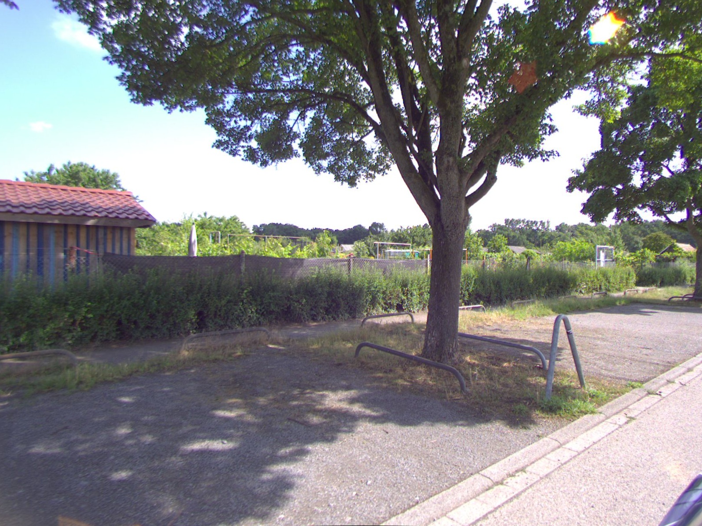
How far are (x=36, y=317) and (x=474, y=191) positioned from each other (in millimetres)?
6903

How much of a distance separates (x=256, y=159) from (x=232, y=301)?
2842mm

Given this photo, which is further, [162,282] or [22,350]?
[162,282]

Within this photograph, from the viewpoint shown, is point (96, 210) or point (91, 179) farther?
point (91, 179)

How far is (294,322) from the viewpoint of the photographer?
10041 millimetres

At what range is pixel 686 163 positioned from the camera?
14555mm

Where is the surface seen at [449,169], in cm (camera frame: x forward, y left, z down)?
(540, -123, -112)

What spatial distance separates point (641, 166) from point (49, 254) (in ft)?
57.0

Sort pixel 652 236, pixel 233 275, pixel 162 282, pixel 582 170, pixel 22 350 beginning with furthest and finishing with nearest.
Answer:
pixel 652 236 → pixel 582 170 → pixel 233 275 → pixel 162 282 → pixel 22 350

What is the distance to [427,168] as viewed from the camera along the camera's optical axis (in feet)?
19.9

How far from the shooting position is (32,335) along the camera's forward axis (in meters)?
6.86

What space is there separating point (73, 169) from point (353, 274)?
128 ft

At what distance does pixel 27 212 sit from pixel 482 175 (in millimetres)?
8591

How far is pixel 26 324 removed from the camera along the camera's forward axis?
6922mm

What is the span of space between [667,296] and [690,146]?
7.43m

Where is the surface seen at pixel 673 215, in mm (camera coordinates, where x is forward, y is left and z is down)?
(16369, -12391, -1753)

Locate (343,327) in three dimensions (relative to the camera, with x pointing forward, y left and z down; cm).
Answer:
(950, 15, 135)

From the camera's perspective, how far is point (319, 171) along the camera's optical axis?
31.6 feet

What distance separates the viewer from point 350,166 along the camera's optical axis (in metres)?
10.2

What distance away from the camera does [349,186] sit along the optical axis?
10.3 metres

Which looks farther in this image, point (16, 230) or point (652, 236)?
point (652, 236)

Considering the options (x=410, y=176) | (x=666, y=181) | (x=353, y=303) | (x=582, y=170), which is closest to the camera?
(x=410, y=176)

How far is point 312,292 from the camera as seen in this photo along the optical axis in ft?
34.0
